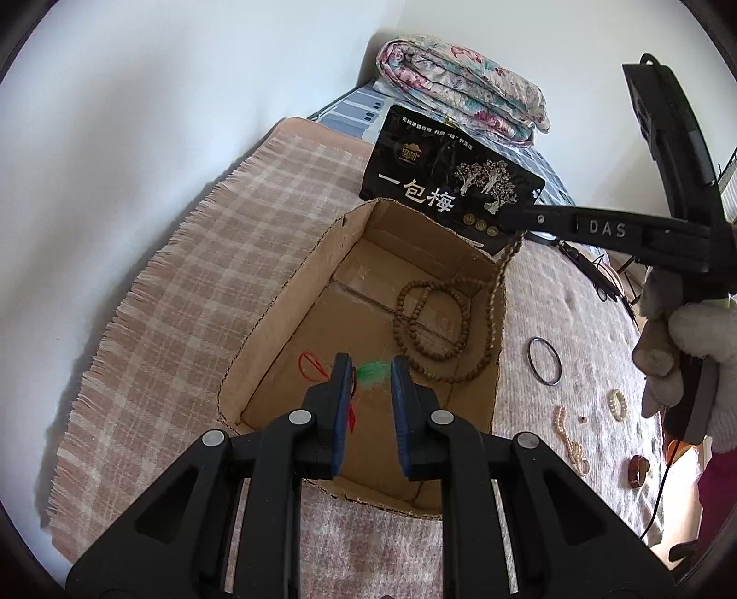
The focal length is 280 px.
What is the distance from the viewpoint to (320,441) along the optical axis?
2.78 inches

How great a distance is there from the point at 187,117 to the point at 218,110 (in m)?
0.061

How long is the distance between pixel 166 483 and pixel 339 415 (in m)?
0.055

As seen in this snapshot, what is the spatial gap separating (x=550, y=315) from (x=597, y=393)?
152 millimetres

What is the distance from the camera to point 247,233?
0.953 ft

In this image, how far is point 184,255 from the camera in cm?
24.3

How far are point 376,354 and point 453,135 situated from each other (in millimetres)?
276

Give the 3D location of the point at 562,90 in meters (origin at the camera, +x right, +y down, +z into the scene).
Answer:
(1.065, -1.105, 0.995)

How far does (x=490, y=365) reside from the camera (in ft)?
0.722

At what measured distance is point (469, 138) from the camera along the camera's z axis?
11.96 inches

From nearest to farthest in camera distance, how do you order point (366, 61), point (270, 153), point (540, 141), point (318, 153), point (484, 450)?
point (484, 450) < point (270, 153) < point (318, 153) < point (366, 61) < point (540, 141)

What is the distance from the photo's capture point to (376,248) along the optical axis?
32.6 cm

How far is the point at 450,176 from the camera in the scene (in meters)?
0.345

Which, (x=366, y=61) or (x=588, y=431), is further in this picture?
(x=366, y=61)

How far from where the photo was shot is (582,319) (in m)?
0.404

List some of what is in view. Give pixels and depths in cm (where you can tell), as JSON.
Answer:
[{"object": "brown bead necklace", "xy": [428, 322]}, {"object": "black ring", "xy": [544, 361]}, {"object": "open cardboard box", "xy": [276, 317], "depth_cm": 19.1}, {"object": "green pendant", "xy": [372, 371]}]

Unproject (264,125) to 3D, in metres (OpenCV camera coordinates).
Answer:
(-0.179, -0.282, 0.402)

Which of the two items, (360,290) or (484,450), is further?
(360,290)
